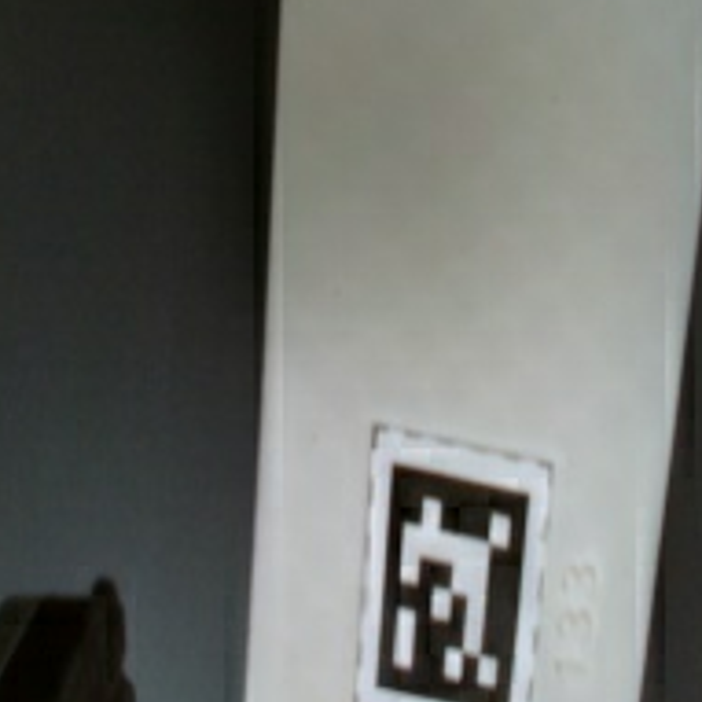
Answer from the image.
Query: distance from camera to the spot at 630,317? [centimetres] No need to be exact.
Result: 8
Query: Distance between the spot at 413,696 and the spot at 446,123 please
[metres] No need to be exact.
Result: 0.05
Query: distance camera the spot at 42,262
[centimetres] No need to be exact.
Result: 12
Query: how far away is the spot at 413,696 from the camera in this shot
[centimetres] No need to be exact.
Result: 9
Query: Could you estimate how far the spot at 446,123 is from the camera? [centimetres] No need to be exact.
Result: 8
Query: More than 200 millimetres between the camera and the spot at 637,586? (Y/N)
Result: N
